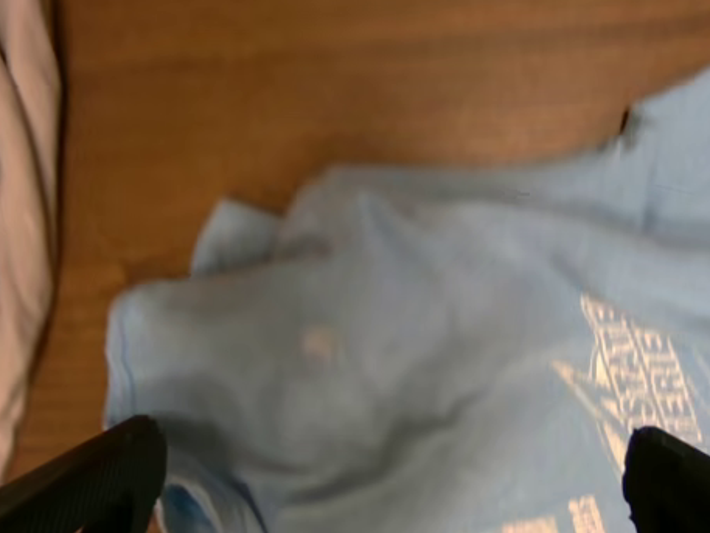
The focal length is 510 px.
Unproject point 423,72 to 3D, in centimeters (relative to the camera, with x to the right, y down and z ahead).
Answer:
(3.0, -8.4, 21.7)

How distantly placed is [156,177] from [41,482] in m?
0.183

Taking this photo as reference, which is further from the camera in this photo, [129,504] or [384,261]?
[384,261]

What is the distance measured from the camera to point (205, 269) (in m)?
0.233

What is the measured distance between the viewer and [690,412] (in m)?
0.212

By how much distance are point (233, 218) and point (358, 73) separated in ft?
0.275

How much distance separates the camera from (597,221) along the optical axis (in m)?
0.212

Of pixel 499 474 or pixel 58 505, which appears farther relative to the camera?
pixel 499 474

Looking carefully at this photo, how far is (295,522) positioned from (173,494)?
0.187 feet

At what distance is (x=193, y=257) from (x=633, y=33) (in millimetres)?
216

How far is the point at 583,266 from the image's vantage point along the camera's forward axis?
0.702 ft

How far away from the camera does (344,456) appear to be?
231mm

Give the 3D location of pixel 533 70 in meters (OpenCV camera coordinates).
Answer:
(0.077, -0.085, 0.212)

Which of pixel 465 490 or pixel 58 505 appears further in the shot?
pixel 465 490

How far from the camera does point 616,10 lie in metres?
0.206

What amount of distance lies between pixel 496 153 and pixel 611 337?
9.6 centimetres

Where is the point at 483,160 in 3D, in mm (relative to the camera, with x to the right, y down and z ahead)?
(56, -46, 216)

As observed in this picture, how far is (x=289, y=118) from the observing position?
225 mm

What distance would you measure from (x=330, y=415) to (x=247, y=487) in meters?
0.052

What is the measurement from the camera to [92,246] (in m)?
0.239

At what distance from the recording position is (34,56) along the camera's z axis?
0.213 m
